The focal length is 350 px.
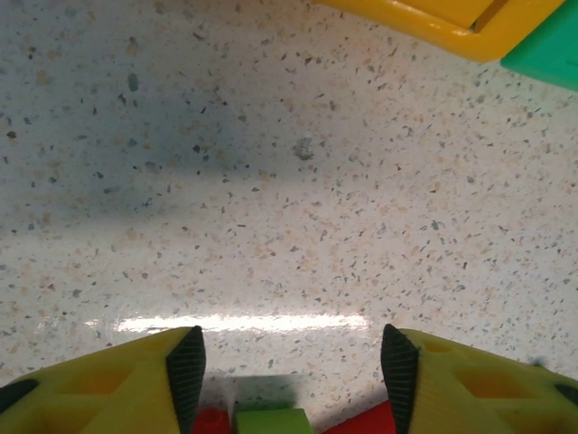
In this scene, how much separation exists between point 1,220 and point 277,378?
12.3 cm

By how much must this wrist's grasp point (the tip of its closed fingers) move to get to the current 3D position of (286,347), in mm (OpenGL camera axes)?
(-2, -24, -63)

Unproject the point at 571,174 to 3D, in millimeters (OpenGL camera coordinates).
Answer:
(142, 21, -175)

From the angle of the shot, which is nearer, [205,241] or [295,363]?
[205,241]

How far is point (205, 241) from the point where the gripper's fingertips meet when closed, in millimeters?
59

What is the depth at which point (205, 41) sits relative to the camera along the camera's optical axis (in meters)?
0.119

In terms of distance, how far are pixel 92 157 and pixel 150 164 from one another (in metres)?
0.019

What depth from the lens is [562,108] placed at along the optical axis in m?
0.164

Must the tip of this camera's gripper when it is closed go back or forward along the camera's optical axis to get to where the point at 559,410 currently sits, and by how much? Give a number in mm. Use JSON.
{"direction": "back", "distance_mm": 37}

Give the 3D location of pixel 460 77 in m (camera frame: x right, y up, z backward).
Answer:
(0.072, 0.059, -0.147)

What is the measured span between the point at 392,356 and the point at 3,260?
0.423ft

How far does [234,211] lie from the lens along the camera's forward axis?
0.444 ft

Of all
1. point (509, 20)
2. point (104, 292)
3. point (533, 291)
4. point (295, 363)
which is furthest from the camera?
point (533, 291)

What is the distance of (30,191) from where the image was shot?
0.116m

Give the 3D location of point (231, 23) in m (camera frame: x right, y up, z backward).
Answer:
(-0.020, 0.066, -0.120)

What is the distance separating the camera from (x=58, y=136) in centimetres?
11.4

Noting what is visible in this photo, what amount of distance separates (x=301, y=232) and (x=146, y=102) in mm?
75

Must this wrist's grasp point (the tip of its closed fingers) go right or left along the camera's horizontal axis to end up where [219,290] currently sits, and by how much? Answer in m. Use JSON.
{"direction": "left", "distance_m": 0.029}

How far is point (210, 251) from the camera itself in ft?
0.449

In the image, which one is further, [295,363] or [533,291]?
[533,291]

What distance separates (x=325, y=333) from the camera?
0.159m

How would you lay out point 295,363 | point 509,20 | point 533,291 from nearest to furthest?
point 509,20, point 295,363, point 533,291

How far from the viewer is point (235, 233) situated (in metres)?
0.138

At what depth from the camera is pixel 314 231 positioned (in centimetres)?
14.6

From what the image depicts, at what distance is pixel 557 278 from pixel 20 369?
255mm

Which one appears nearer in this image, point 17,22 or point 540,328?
point 17,22

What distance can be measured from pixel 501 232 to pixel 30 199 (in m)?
0.200
